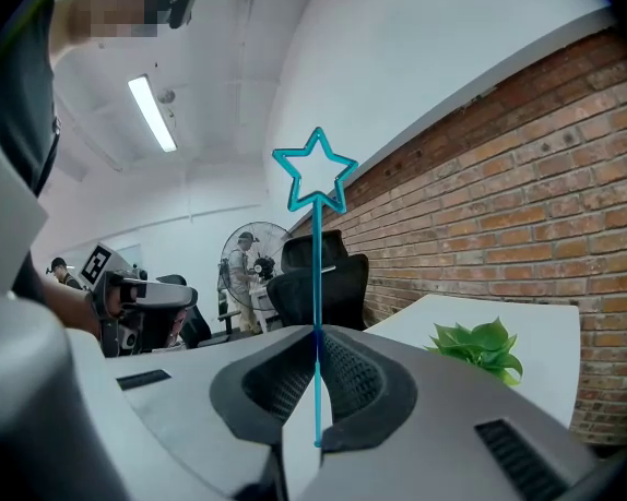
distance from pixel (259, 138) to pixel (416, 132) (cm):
285.7
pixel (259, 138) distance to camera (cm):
250.5
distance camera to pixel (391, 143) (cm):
56.8
